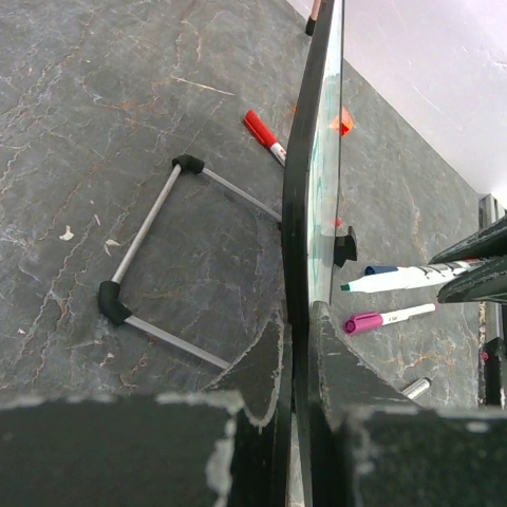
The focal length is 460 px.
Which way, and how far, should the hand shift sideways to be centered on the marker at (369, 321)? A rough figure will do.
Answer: Estimate: 2 in right.
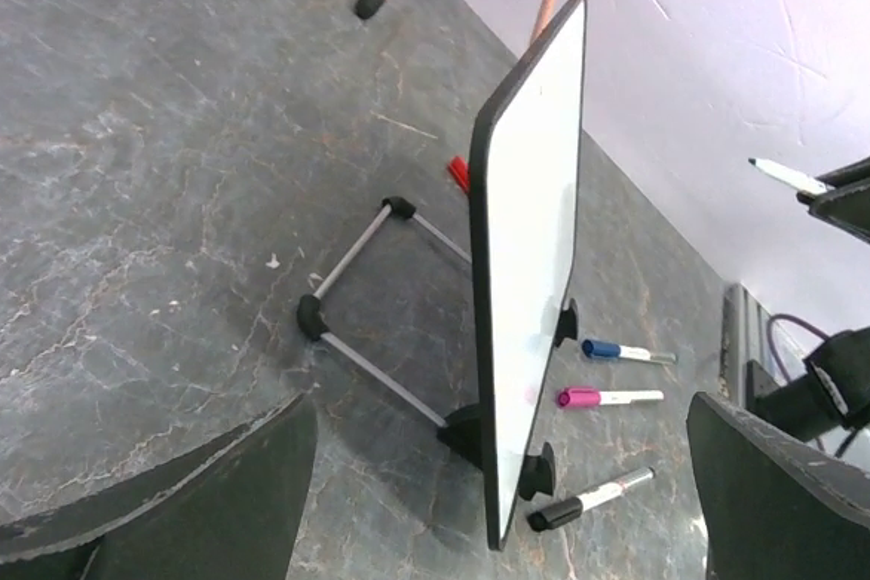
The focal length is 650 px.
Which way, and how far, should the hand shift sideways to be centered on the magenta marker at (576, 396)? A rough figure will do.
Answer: Estimate: 2 in right.
